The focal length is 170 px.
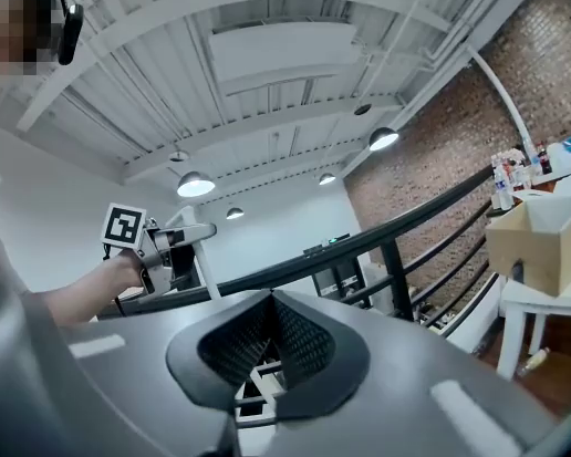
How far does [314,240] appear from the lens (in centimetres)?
597.7

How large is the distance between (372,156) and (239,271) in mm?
5560

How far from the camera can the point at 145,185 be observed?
2.71 m

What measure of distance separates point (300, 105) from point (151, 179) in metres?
3.41

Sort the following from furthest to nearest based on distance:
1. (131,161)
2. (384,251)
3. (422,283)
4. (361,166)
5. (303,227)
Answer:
(303,227) > (361,166) > (422,283) > (131,161) > (384,251)

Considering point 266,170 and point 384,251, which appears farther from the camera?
point 266,170

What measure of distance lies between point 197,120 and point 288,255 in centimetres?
482.1

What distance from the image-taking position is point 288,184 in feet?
19.46

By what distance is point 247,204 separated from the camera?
18.848ft

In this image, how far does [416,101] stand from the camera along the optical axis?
2.19 metres

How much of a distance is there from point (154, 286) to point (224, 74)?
186.1cm

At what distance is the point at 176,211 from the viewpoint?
3.87m

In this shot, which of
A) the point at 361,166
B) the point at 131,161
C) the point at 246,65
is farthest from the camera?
the point at 361,166

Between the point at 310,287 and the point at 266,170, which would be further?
the point at 310,287

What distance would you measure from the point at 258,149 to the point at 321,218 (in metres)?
3.50

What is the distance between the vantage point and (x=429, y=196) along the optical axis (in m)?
3.00

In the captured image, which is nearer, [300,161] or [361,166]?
[300,161]

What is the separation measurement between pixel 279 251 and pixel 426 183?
4.65m

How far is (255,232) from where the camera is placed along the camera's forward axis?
18.740 ft

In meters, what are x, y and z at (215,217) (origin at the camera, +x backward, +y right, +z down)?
(-5.605, -2.480, -0.358)

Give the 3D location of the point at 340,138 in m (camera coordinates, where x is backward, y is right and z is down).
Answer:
(-4.114, 1.550, -2.431)

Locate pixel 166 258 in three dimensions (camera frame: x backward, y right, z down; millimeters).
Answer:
(-258, -209, 59)

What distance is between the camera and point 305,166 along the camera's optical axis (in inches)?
215.96
